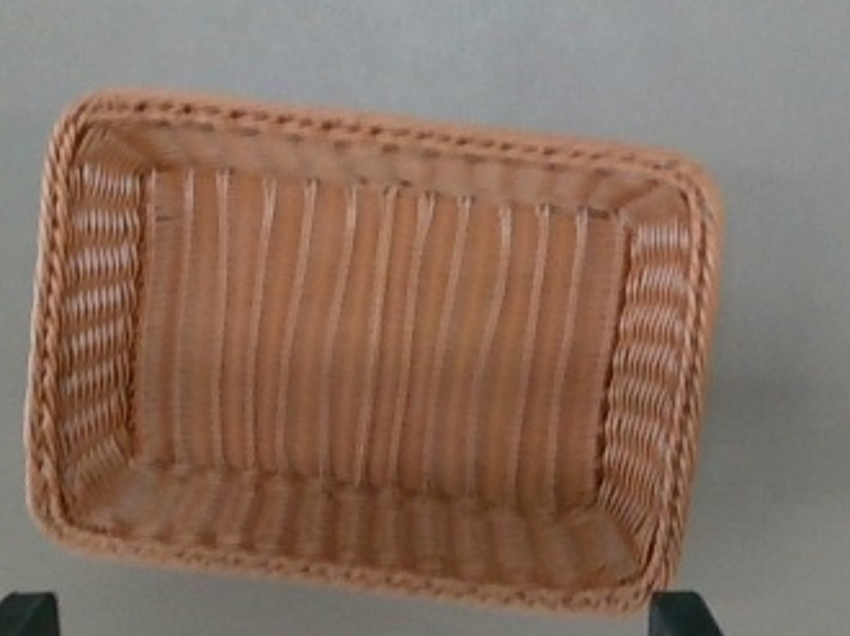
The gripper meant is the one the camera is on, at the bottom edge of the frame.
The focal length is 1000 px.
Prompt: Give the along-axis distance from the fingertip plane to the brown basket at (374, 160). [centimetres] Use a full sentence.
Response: The fingertips would come level with the brown basket at (374, 160) after a forward move of 36.6 cm.

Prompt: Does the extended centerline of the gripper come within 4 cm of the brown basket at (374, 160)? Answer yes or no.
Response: no

